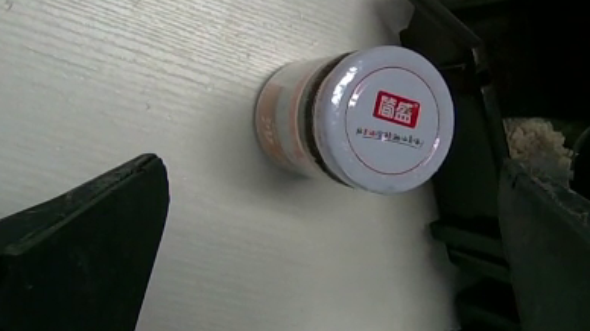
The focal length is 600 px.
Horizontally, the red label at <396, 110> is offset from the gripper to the right.
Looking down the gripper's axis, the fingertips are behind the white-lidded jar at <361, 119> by 0.06 m.
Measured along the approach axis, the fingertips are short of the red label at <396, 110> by 0.07 m.
